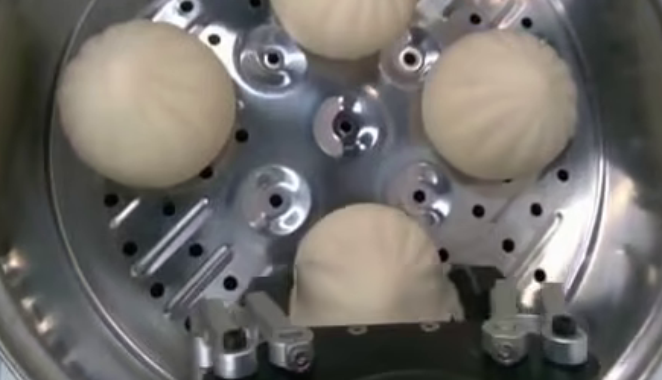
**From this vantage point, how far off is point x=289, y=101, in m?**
0.253 meters from the camera.

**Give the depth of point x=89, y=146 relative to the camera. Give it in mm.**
Roughly 215 millimeters from the viewpoint.

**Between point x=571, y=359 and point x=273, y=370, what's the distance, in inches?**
Straight line: 3.4 inches.

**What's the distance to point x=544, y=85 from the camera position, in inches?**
Estimated at 8.3 inches.

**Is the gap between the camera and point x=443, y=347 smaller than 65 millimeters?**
No

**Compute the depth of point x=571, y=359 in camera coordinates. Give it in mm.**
It's roughly 144 millimeters from the lens.

